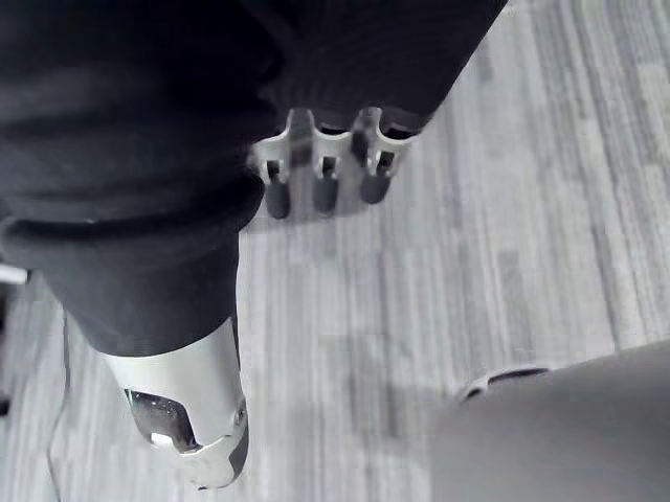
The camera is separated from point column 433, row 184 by 0.623 metres.
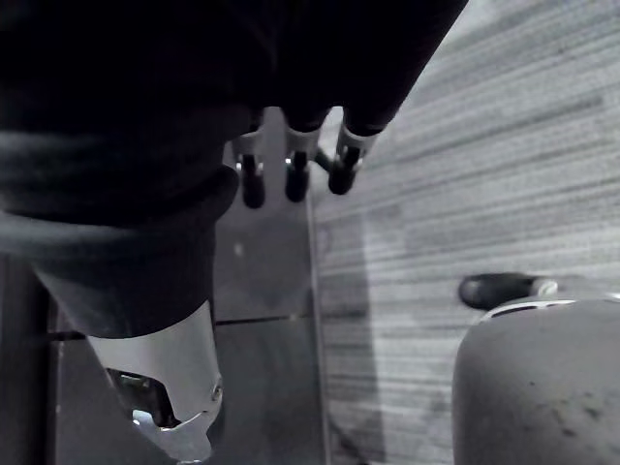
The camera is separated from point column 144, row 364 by 0.065 metres.
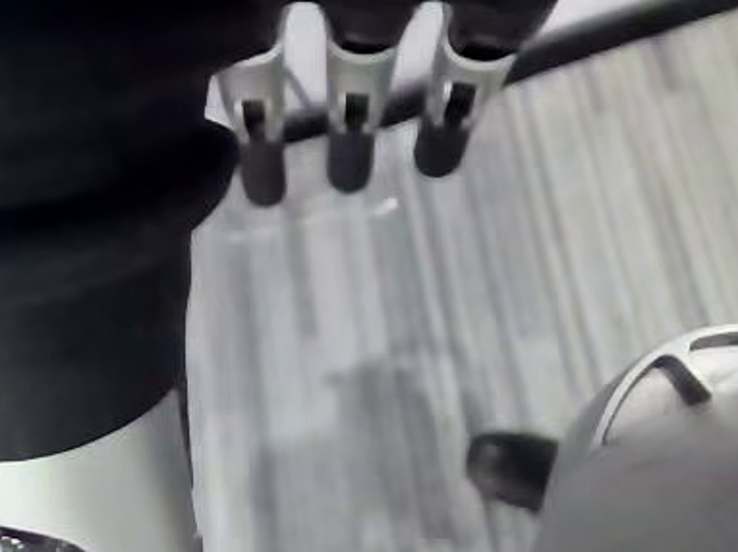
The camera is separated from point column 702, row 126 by 0.598 metres.
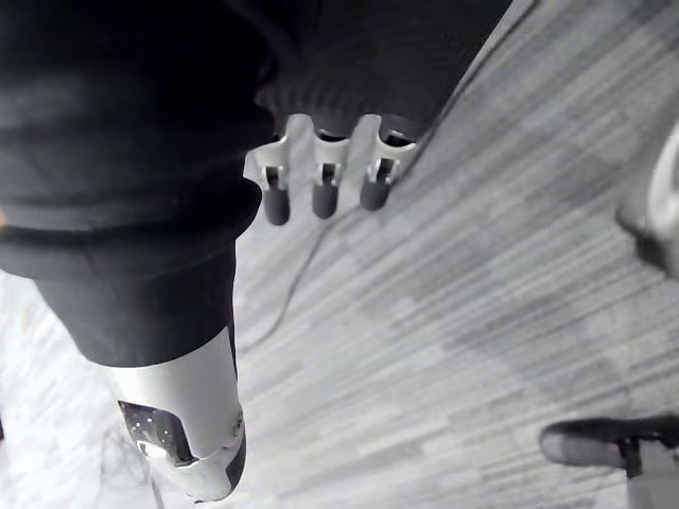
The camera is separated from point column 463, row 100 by 0.620 metres.
